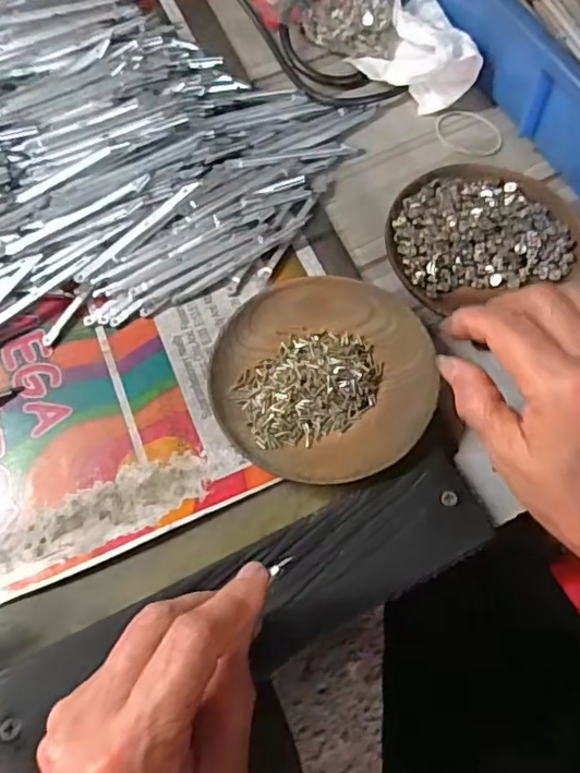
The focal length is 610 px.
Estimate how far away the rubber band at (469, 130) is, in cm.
42.4
